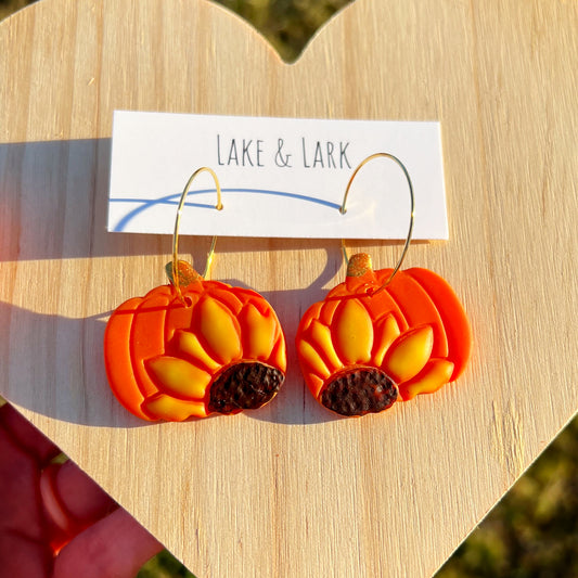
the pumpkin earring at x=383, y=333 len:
6.0 cm
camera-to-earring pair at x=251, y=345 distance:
23.3 cm
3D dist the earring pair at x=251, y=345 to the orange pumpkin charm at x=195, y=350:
1.4 cm
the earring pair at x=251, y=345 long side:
9.1 cm
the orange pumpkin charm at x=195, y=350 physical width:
4.5 cm
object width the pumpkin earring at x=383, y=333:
3.9 cm
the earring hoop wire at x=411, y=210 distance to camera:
24.7 cm
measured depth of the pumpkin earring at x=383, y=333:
23.6 cm
